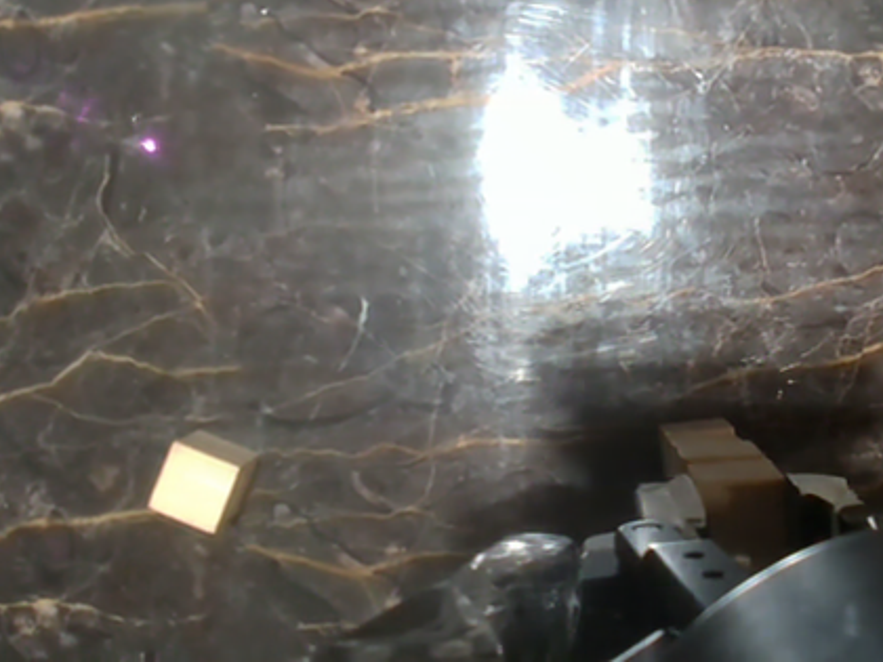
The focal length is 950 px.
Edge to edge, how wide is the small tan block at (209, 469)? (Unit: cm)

2.3 cm

